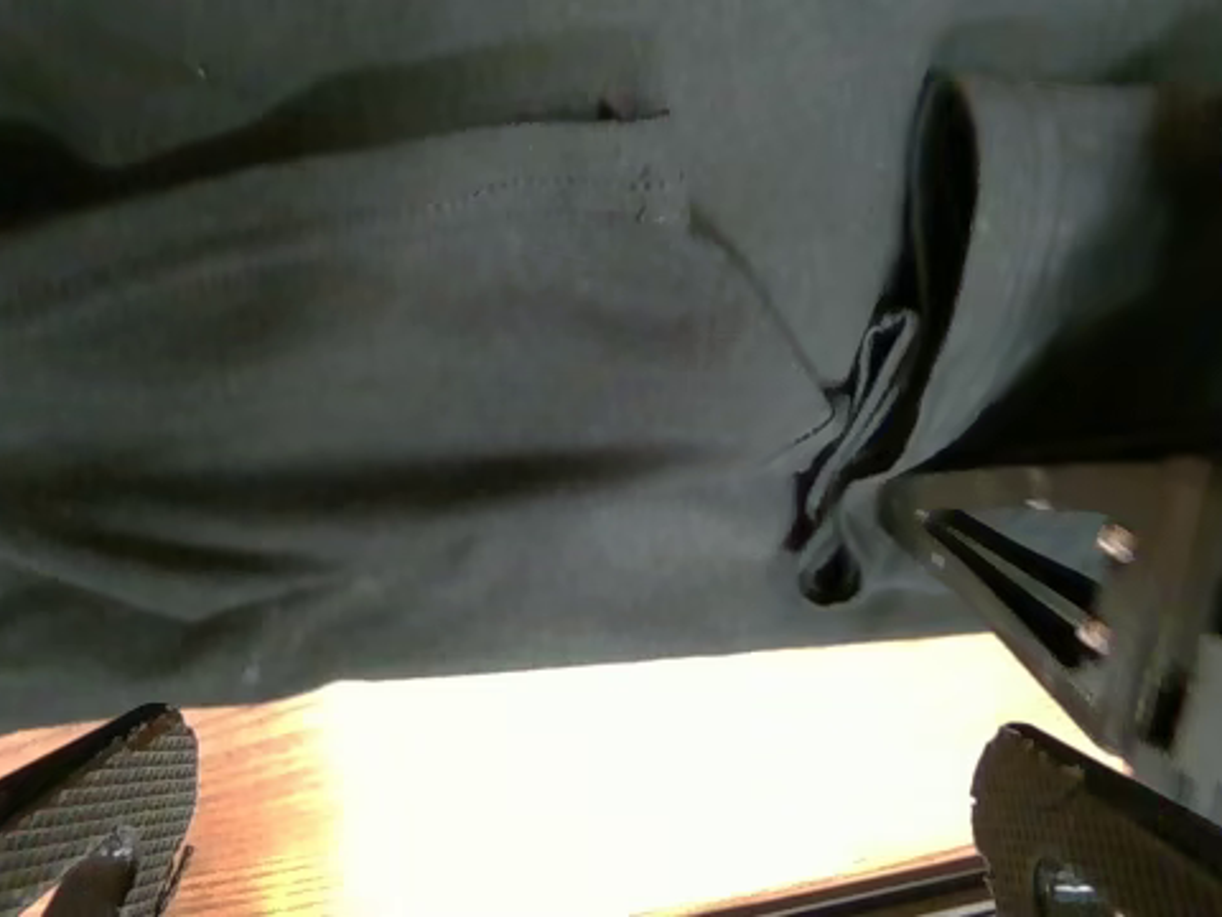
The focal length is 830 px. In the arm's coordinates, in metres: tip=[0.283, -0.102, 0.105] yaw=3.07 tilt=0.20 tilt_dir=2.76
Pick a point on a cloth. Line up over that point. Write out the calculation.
Cloth: at (360, 329)
Going straight down, the gripper lands at: (500, 389)
Error right in the picture ≈ -0.027 m
Error up in the picture ≈ 0.017 m
Picture right, in the arm's axes = (cos(yaw), sin(yaw)) = (cos(3.07), sin(3.07)) = (-0.997, 0.072)
Picture up, in the arm's axes = (-sin(yaw), cos(yaw)) = (-0.072, -0.997)
Move = error right × picture right + error up × picture up = -0.027 × (-0.997, 0.072) + 0.017 × (-0.072, -0.997) = (0.026, -0.019) m
New position = tip + move = (0.283, -0.102) + (0.026, -0.019) = (0.309, -0.121) m
Length of the move = √(0.026² + (-0.019)²) = 0.032 m
Lined up to begin with (within 0.02 m)? 0.032 ≥ 0.02, so no
